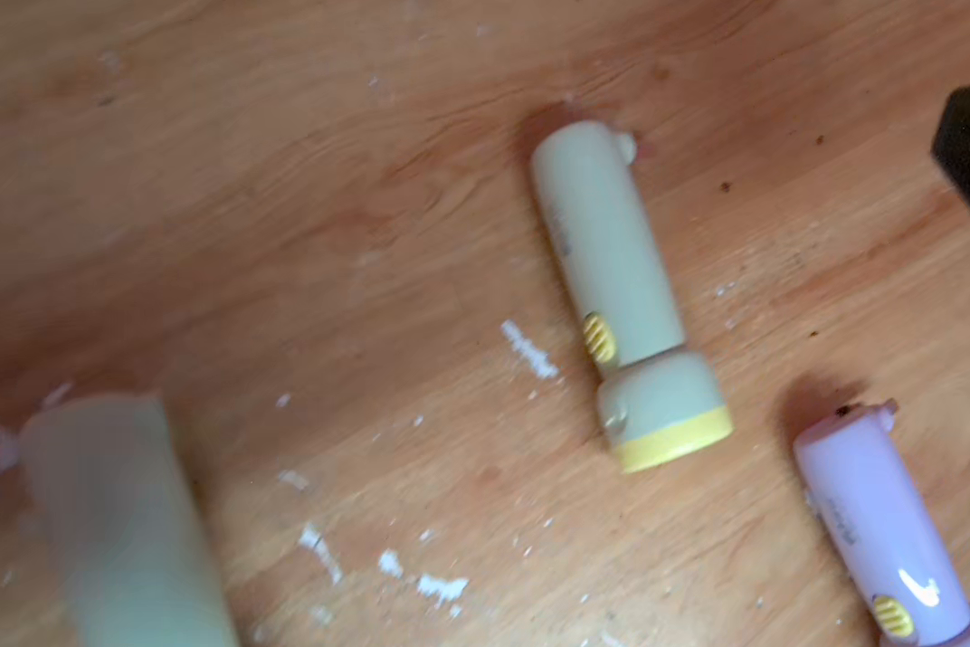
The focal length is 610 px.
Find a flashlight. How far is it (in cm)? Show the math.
Position in the image: (662, 405)
Edges: (563, 127), (678, 456)
Span in the image = √((678 − 563)² + (456 − 127)²) = 349 px
True span ≈ 12.0 cm
Distance = focal length × true span ÷ span in the image = 610 × 12.0 ÷ 349 = 21.0 cm
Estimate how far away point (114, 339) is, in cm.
20.3
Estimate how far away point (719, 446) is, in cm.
26.1
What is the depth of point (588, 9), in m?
0.266
